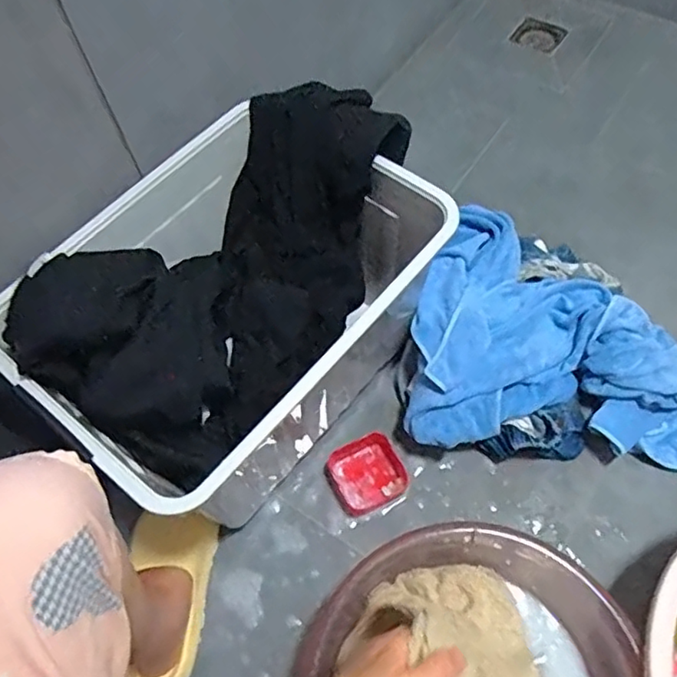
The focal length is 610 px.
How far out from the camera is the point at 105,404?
23.39 inches

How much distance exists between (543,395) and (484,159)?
45.6 centimetres

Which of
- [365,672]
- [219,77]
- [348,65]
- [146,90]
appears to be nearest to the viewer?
[365,672]

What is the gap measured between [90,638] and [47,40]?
1.457 ft

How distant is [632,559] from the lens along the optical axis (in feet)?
2.40

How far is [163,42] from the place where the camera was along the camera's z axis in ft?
2.57

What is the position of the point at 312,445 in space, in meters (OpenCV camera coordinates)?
(-0.036, 0.144, 0.813)

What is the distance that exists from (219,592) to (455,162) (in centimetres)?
75.9

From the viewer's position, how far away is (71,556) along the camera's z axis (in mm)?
345

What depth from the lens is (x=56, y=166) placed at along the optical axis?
0.61m

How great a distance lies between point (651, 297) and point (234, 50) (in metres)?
0.72

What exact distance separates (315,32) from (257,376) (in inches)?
25.29

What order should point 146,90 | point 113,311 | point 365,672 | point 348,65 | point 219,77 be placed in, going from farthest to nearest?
point 348,65
point 219,77
point 146,90
point 113,311
point 365,672

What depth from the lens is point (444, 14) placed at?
1.16 meters

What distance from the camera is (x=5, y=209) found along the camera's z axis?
2.003 feet

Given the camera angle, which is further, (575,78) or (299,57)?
(575,78)

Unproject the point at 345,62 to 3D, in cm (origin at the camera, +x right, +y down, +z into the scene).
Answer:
(1.3, -47.8, 105.7)

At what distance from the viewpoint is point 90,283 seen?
23.03 inches

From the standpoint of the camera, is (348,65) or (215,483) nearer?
(215,483)

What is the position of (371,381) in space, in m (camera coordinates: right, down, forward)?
(0.047, 0.061, 0.852)

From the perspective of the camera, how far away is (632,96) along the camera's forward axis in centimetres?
107.7

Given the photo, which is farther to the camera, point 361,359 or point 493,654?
point 361,359

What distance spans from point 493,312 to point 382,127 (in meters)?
0.27
